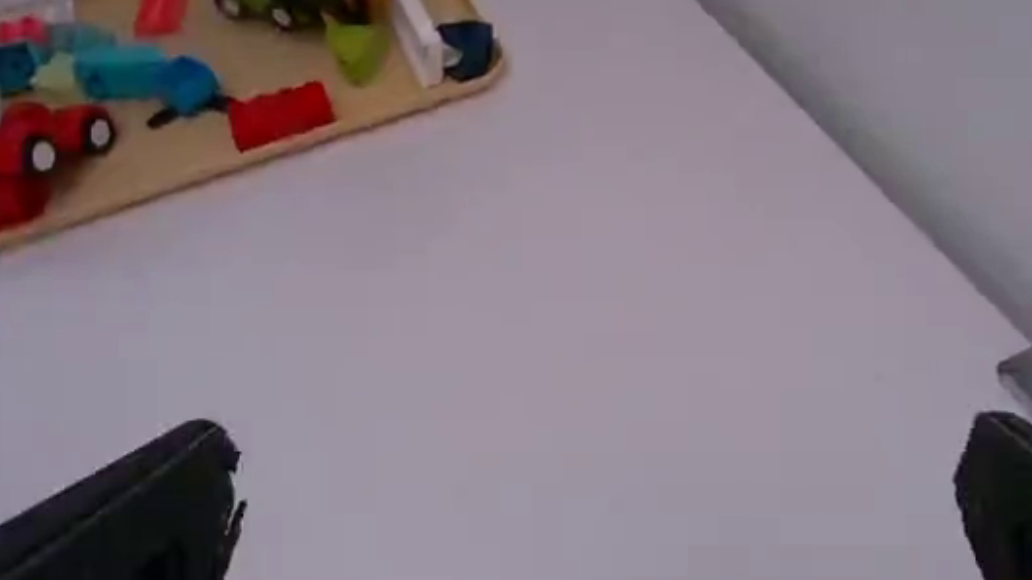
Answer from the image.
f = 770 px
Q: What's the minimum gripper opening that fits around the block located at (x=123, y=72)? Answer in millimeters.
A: 37 millimetres
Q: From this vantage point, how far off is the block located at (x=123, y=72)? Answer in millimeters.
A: 527 millimetres
